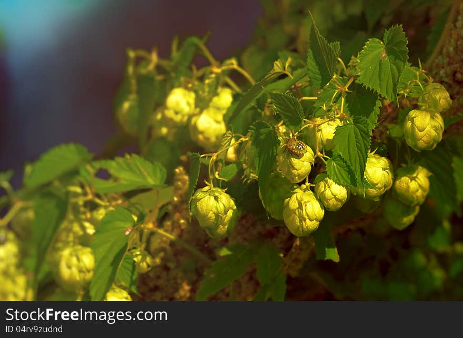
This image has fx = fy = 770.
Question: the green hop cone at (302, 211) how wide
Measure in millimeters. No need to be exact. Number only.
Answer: 23

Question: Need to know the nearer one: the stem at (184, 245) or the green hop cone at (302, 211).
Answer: green hop cone

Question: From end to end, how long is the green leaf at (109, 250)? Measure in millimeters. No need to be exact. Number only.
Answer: 63

